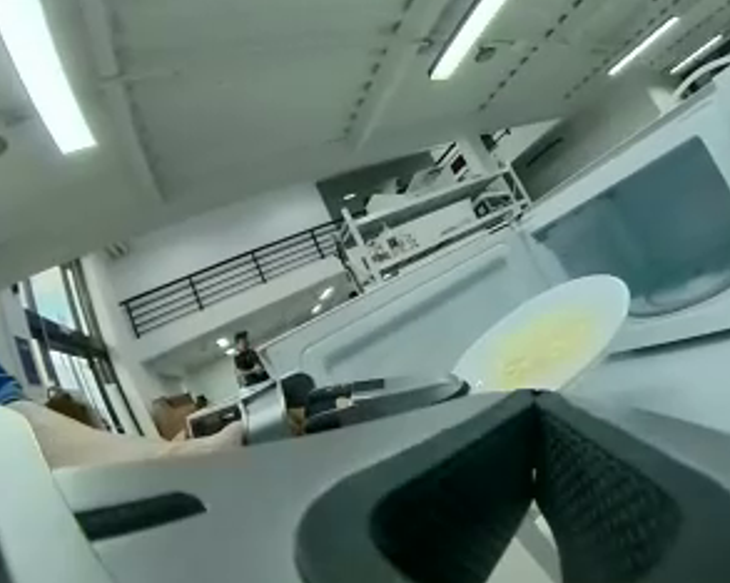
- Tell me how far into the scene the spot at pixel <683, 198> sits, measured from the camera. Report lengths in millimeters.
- 288 millimeters.
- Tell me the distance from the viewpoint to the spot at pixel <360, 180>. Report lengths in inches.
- 165.5 inches.
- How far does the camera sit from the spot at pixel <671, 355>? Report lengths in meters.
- 0.338 meters.
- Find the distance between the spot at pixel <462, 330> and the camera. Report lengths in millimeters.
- 458 millimeters.
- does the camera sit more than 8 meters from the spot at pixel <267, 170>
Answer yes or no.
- No.
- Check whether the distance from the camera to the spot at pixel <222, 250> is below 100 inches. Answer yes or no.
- No.
